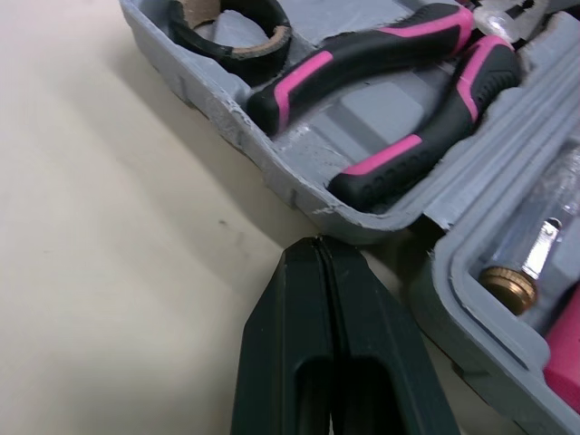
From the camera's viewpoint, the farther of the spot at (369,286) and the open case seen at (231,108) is the open case seen at (231,108).
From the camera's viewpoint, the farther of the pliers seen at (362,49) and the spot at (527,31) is the spot at (527,31).
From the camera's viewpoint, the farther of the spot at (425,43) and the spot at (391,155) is the spot at (425,43).
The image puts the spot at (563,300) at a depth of 9.2 centimetres.
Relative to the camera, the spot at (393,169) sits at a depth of 9.2 centimetres.
